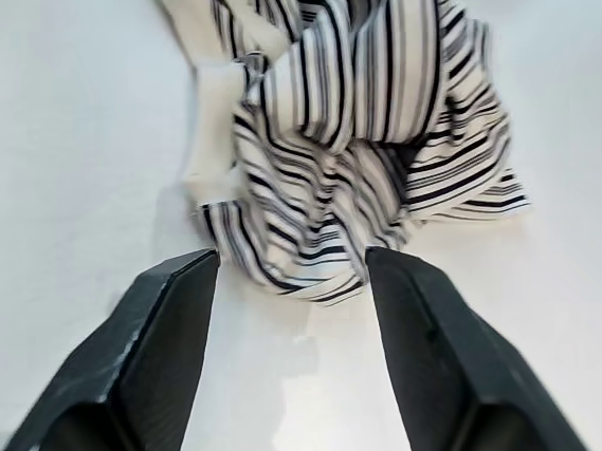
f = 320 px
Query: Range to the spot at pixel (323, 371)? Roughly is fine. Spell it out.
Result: fifteen centimetres
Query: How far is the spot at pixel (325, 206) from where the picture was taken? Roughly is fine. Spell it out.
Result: sixteen centimetres
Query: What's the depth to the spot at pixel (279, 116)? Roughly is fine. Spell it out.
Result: fifteen centimetres
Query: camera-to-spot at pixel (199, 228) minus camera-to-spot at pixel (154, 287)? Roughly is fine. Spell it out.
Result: nine centimetres
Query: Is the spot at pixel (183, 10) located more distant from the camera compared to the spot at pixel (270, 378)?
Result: yes
